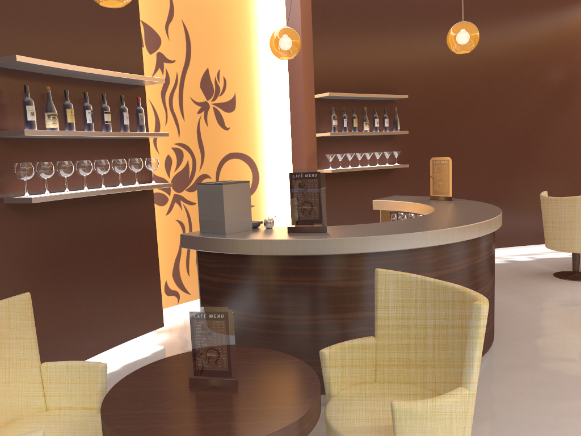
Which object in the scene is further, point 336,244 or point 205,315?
point 336,244

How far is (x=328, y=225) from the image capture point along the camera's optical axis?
614cm

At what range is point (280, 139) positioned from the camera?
6.55 meters

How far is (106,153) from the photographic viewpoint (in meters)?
4.02

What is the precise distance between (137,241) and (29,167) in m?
1.26

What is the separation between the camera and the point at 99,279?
157 inches

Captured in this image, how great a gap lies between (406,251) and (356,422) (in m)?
1.27

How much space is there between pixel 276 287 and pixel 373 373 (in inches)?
34.5

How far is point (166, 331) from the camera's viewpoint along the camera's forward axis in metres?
4.76

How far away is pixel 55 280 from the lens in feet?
11.9

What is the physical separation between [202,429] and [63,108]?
2665 mm

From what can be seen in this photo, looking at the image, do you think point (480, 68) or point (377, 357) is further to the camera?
point (480, 68)

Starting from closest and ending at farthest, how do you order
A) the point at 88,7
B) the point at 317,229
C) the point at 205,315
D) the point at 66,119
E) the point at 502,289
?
the point at 205,315, the point at 317,229, the point at 66,119, the point at 88,7, the point at 502,289

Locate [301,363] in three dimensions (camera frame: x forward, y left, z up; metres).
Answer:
(2.26, -0.05, -0.65)

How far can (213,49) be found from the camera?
5736 millimetres

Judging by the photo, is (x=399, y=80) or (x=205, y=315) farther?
(x=399, y=80)

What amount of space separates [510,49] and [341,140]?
299 centimetres

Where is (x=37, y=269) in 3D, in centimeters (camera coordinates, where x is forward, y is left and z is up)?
(349, 176, -36)

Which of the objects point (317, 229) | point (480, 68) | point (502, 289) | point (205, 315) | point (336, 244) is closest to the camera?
point (205, 315)

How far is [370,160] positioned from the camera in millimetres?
6433

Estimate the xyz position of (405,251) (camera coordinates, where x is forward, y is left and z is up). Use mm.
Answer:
(3134, -716, -207)

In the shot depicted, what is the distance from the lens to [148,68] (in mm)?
5177

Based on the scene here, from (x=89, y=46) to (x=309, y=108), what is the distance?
274cm
